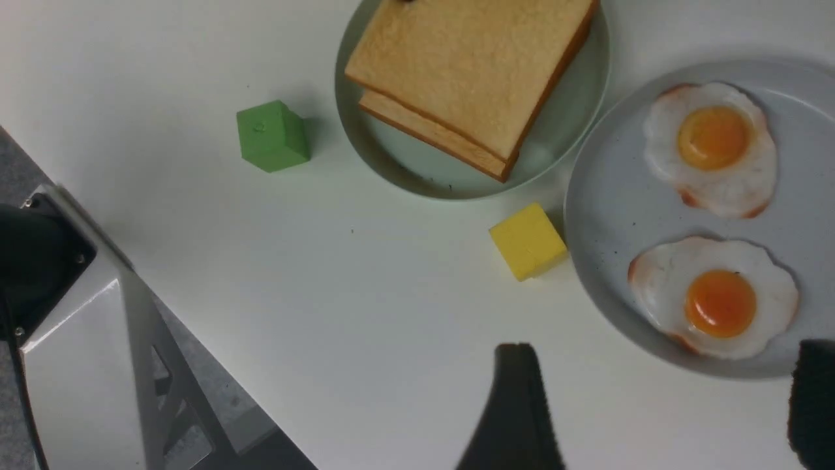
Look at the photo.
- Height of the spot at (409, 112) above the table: 2.1 cm
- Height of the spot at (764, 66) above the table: 1.6 cm
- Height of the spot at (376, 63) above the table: 4.2 cm
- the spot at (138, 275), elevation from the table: 0.0 cm
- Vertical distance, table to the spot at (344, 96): 1.6 cm
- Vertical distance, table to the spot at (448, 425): 0.0 cm
